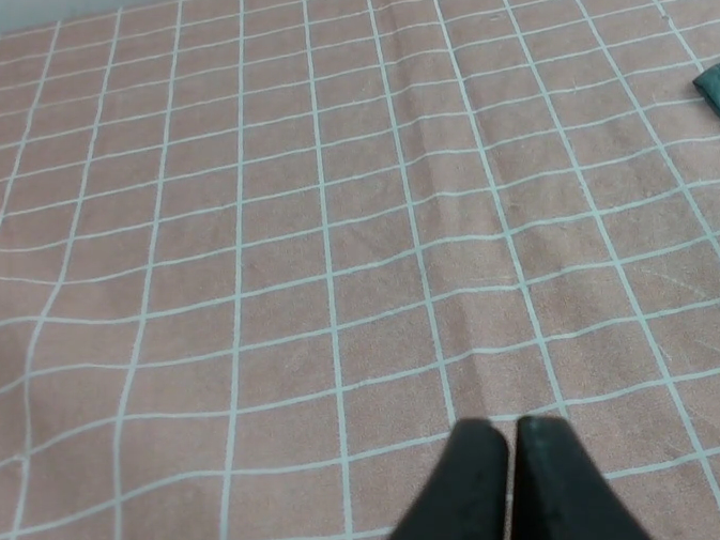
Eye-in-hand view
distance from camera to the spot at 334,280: 499 millimeters.
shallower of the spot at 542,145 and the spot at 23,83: The spot at 542,145.
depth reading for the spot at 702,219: 464 millimeters.
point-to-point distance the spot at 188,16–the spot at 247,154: 213 millimeters.
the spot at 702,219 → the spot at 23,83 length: 502 millimeters.
